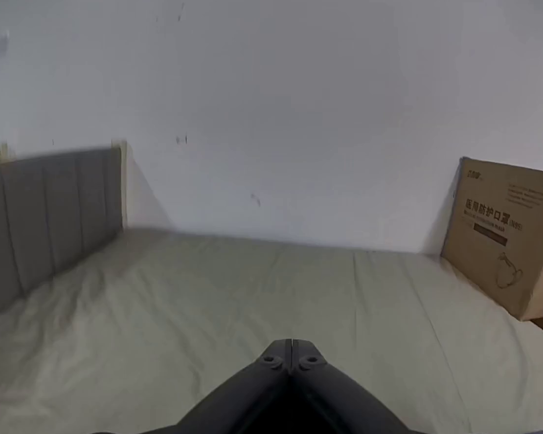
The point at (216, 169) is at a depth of 112.3 cm.
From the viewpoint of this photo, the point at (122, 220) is 111.3 cm away.
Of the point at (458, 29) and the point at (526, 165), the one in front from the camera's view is the point at (458, 29).
